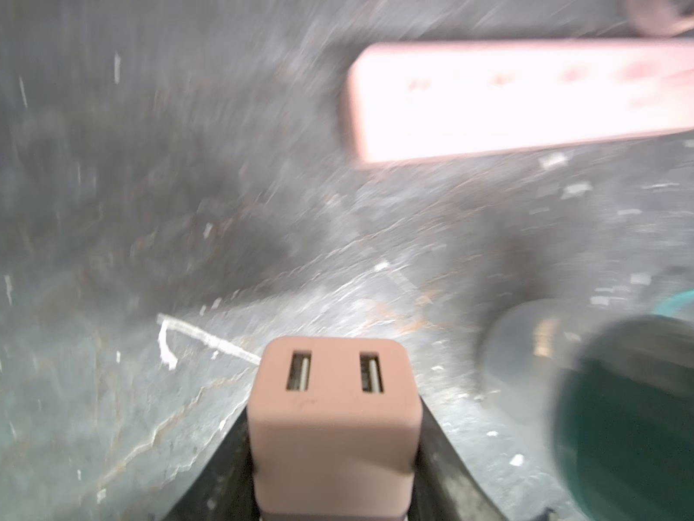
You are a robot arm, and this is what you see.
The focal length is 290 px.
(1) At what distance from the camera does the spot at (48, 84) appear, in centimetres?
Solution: That's 12.1 centimeters.
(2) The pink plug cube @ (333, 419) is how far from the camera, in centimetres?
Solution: 6.8 centimeters from the camera.
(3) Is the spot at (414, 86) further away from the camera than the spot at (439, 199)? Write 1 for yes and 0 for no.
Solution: 0
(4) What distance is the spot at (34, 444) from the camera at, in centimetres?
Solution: Its depth is about 13.3 centimeters.
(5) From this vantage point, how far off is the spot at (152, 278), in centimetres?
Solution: Looks like 13.8 centimeters.
